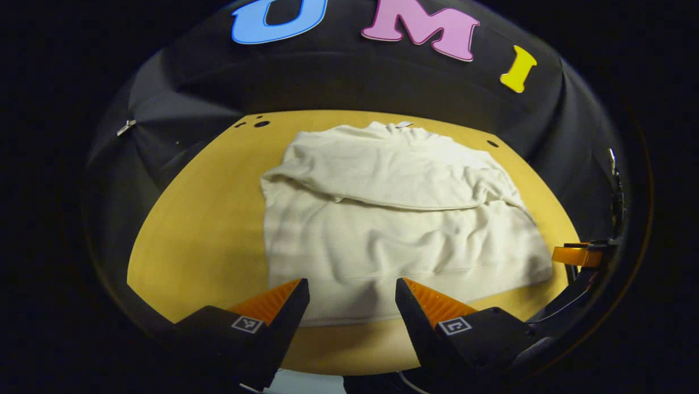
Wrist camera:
(1) Along the viewing direction, how far away is the point at (426, 235)? Roughly is fine. Say it as you would aloud.
Solution: Twenty-two centimetres
(2) The point at (278, 177) nearer to the lens than the point at (268, 277)? Return a boolean.
Solution: False
(3) How far is the point at (341, 169) away from the point at (425, 137)? Roughly is fine. Say it as you would aloud.
Solution: Twenty-seven centimetres
(4) Which is at a greater distance from the camera, the point at (341, 169) or the point at (425, 137)?
Solution: The point at (425, 137)
(5) what is distance of the point at (469, 138) to the camera
Roughly is fine. Say it as you would aloud.
Solution: Fifty centimetres
